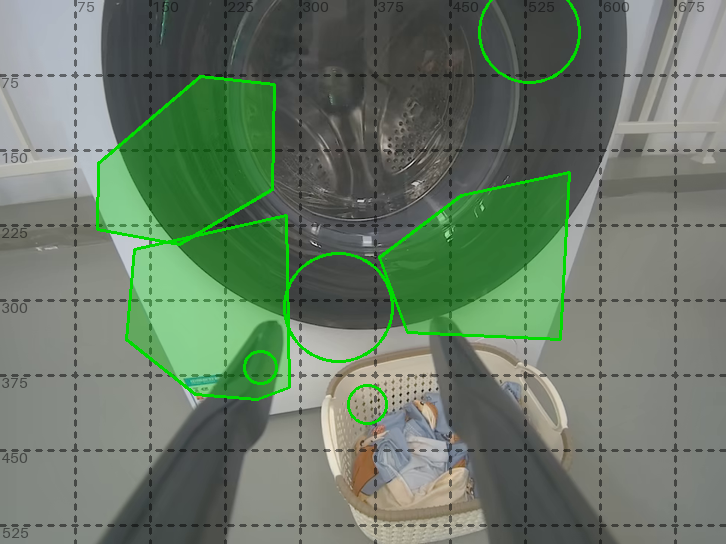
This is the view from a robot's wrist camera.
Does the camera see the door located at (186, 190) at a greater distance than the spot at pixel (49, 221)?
no
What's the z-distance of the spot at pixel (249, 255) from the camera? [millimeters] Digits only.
408
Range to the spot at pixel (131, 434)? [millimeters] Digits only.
591
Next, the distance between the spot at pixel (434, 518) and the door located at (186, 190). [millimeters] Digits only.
410
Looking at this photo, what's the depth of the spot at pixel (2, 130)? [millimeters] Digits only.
970
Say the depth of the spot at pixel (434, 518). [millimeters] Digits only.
380
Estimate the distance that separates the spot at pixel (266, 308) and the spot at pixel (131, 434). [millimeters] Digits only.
361
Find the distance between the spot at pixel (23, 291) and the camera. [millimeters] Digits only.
923
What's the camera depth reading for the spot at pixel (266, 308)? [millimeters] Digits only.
446
